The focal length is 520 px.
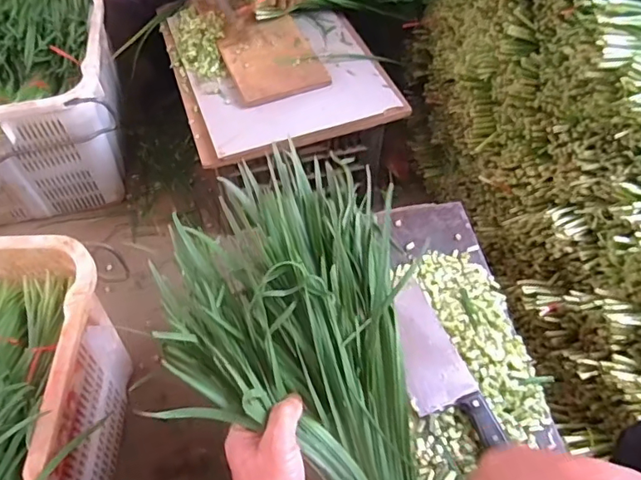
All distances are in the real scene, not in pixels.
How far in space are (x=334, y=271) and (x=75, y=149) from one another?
0.736 meters

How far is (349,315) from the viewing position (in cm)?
50.5

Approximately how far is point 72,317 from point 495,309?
1.838 ft

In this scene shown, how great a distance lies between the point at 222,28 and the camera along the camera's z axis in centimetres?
101.9

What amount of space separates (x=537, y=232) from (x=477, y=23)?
0.381 meters

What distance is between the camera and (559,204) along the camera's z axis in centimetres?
88.0

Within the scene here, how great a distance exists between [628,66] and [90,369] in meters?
0.864

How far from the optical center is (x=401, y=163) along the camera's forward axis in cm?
122.3

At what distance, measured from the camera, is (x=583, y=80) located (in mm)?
814

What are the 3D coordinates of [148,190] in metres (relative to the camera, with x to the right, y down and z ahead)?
(-0.404, -0.116, 1.174)

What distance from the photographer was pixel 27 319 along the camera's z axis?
0.712 meters

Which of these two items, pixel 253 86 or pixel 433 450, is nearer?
pixel 433 450

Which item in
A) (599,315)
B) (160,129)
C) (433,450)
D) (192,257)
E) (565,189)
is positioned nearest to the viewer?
(192,257)

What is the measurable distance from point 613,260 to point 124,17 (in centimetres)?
105.4

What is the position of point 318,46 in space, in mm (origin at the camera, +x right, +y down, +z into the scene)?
(-9, -379, 1010)

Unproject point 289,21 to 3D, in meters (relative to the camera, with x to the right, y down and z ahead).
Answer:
(-0.067, -0.442, 1.038)

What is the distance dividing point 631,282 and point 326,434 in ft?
1.712

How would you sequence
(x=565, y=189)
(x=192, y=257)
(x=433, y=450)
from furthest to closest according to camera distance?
(x=565, y=189) → (x=433, y=450) → (x=192, y=257)

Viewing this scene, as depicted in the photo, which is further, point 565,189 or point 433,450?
point 565,189

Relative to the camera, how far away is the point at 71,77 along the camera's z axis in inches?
37.80

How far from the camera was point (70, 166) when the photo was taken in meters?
1.026

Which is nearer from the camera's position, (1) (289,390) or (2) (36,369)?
(1) (289,390)

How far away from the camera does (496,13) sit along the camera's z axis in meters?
0.891
